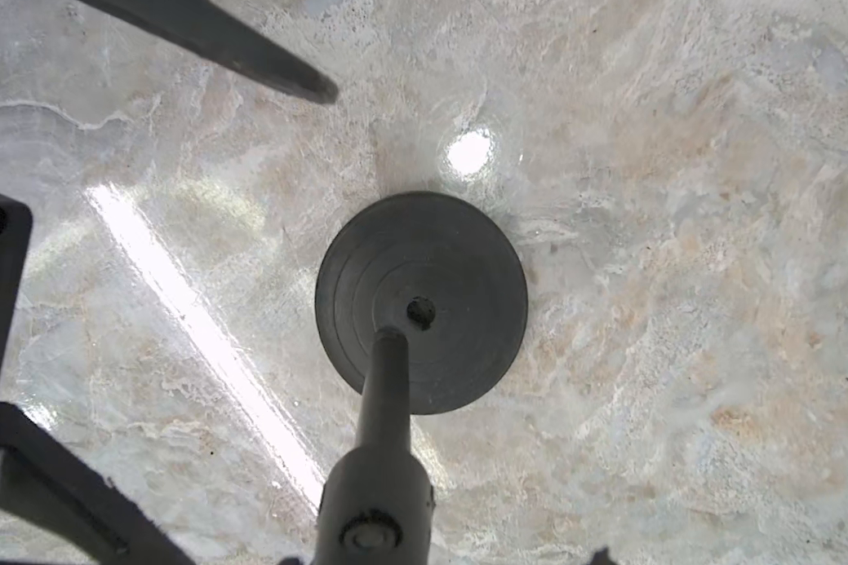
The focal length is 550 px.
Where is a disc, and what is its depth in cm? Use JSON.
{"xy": [420, 269], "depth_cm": 28.7}
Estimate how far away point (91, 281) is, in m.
0.297
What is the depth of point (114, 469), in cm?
31.5
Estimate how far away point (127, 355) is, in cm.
30.4
